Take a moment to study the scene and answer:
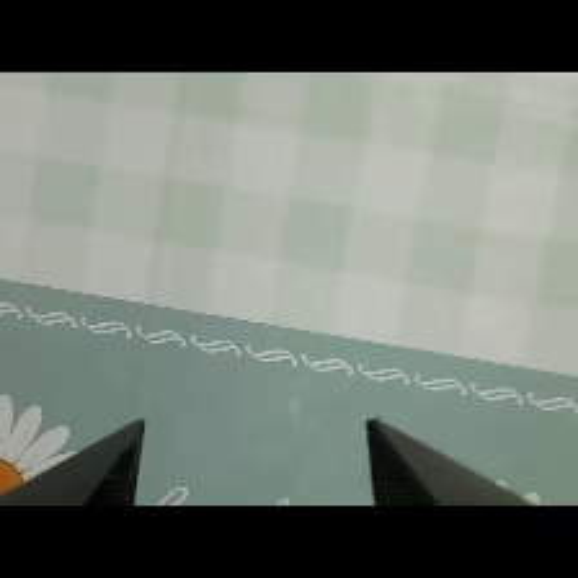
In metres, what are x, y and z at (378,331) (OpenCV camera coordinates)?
(0.080, 0.007, 0.374)

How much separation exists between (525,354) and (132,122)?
0.286 meters

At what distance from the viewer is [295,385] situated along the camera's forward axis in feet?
1.240

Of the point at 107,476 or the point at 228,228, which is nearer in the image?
the point at 107,476

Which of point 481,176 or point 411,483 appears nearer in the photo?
point 411,483

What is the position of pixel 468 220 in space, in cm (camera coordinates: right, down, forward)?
(13.5, -6.2, 36.8)

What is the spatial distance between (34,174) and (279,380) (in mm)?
204

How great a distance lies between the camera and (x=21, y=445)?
15.26 inches

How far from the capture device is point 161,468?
384 mm

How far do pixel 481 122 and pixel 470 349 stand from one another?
0.140 metres

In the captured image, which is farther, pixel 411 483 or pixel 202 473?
pixel 202 473

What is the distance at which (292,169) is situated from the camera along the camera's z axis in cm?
36.9

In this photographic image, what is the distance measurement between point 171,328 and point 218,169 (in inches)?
4.15

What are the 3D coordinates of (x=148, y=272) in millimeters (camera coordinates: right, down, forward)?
(-65, -31, 377)

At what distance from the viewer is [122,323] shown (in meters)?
0.380

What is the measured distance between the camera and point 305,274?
37.4cm

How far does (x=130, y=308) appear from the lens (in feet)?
1.245

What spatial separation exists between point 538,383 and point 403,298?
3.93 inches

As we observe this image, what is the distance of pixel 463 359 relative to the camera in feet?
1.226

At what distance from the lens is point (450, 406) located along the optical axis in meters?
0.375

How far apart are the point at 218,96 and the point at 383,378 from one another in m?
0.205
